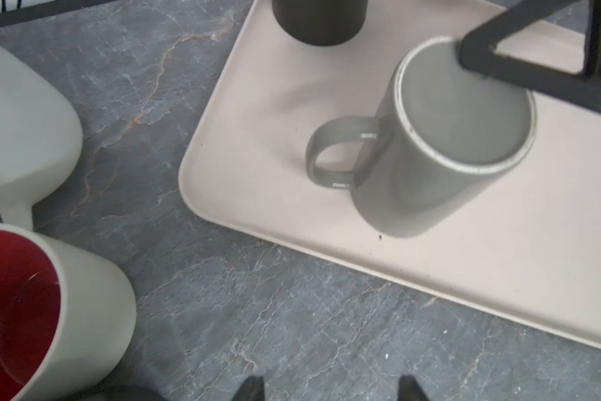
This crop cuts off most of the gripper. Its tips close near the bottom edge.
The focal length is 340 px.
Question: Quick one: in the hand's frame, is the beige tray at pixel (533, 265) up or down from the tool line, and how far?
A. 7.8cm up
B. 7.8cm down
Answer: B

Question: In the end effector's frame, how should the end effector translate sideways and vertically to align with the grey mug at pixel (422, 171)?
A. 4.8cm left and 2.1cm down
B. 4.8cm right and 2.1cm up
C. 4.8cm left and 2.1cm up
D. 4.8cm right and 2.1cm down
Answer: B

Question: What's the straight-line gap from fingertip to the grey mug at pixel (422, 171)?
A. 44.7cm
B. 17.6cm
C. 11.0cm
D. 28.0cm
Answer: C

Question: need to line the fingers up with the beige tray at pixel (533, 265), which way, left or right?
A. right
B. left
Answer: A

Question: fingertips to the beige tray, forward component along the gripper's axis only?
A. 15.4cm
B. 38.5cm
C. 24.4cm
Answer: A

